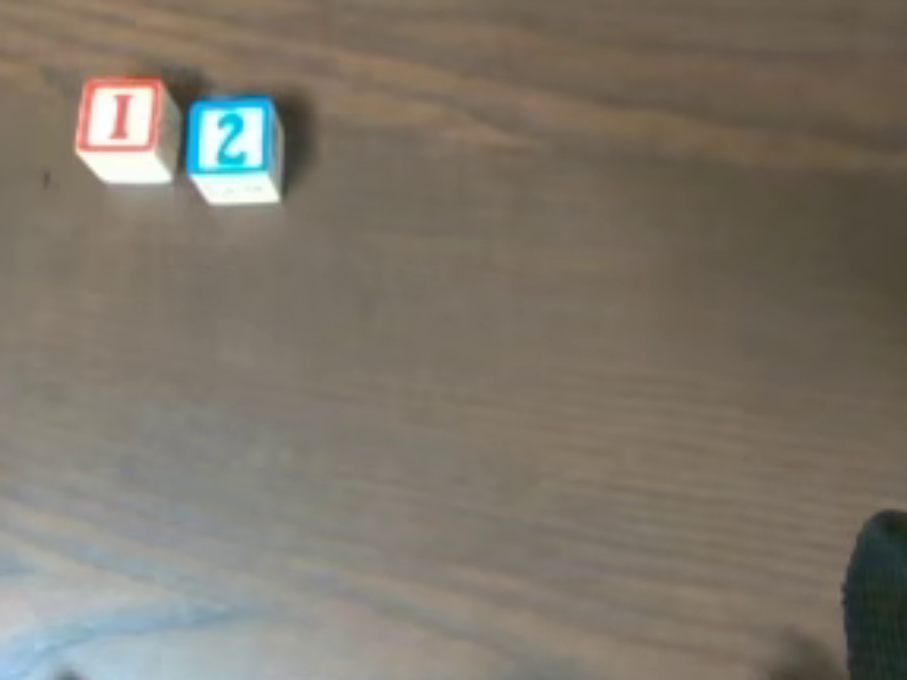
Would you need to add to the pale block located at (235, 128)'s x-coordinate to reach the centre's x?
yes
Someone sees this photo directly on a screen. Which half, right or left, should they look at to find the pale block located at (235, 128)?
left
